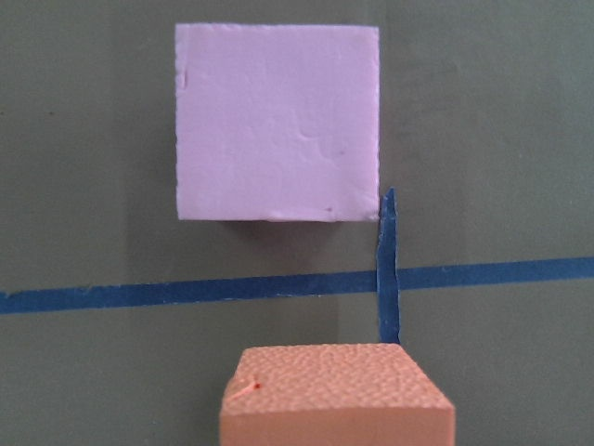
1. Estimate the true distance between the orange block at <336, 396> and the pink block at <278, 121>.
79mm
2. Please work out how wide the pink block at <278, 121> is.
61mm
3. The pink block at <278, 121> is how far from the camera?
129mm
